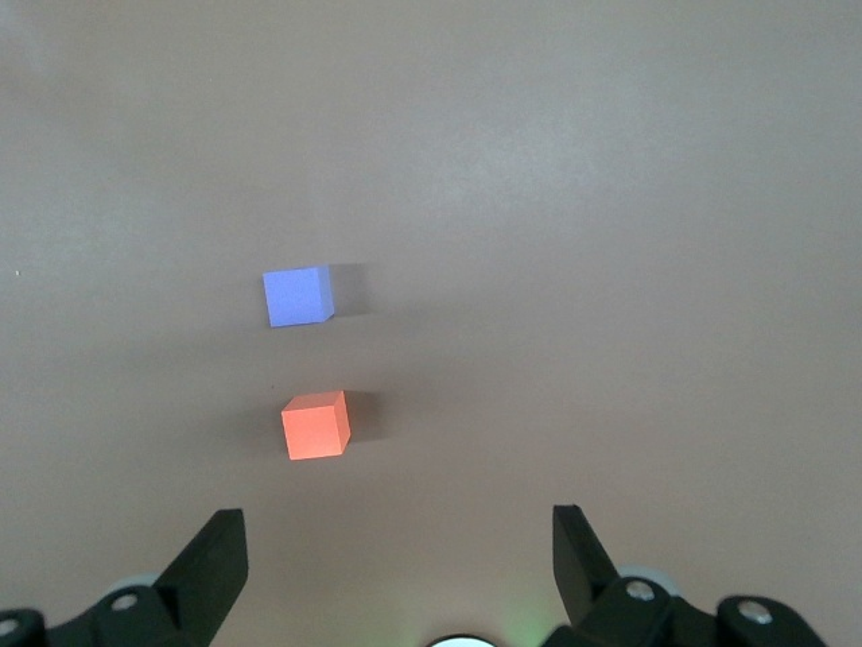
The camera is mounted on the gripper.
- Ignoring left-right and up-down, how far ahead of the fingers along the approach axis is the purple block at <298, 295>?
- 41.0 centimeters.
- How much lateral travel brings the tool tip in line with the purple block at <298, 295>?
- 13.3 centimeters left.
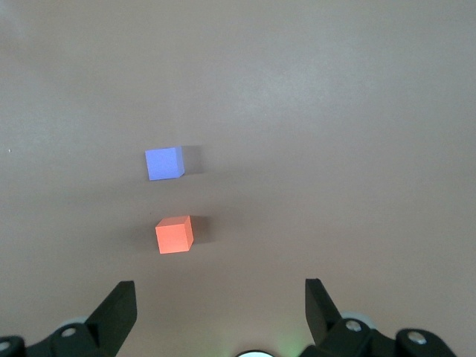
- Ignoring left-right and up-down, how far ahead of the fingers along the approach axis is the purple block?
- 41.0 centimeters.
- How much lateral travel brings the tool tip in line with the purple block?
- 13.4 centimeters left.
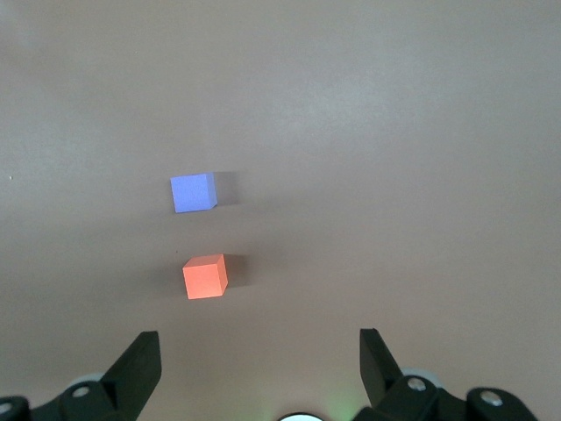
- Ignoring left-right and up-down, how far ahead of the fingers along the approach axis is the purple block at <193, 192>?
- 41.0 centimeters.
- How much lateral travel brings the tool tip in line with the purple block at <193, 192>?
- 13.4 centimeters left.
